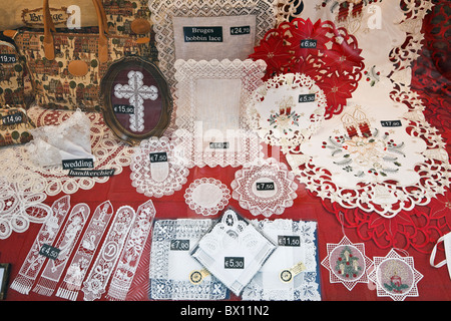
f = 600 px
Find the distance between the round lace doily @ (265, 188) and the camera.
[1] 3.1 m [2] 0.7 m [3] 0.3 m [4] 1.4 m
Answer:
4
Depth order question: does the oval lace doily @ (287, 109) come after the lace ribbon @ (131, 252) going away from the camera?
[1] No [2] Yes
Answer:
2
What depth would a depth sensor at the camera report for the red lace doily @ (315, 57)?
[1] 1.1 m [2] 1.5 m
Answer:
2
The white lace doily @ (215, 111): more than 0.9 m from the lens or not?
[1] No [2] Yes
Answer:
2
Point (259, 174) is how far from the camera?
[1] 0.8 m [2] 1.5 m
Answer:
2
Compute the depth of point (213, 183) in camera coordinates.
[1] 1.4 m [2] 2.8 m
Answer:
1
What distance is point (273, 70) from the camera at?
[1] 1.5 m [2] 3.9 m [3] 2.5 m [4] 6.2 m
Answer:
1
